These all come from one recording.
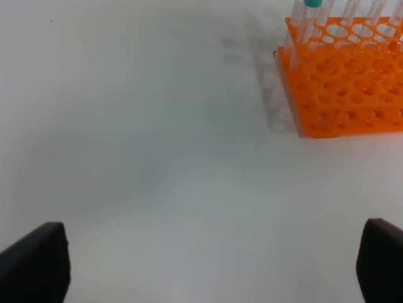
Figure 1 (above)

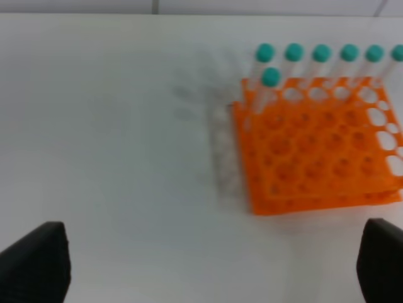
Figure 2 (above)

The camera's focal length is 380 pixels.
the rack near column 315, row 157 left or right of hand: right
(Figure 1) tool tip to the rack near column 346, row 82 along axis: 15 inches
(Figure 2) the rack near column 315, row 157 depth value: 18 inches
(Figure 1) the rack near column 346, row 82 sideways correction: right by 7 inches
